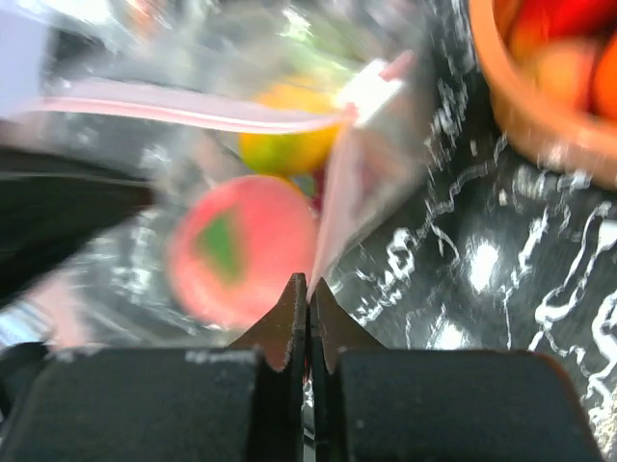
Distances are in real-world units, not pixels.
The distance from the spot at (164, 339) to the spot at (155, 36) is 346 millimeters.
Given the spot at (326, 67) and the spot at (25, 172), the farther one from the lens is the spot at (326, 67).
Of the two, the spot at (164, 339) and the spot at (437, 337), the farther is the spot at (164, 339).
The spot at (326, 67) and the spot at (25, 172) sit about 300 millimeters from each other.
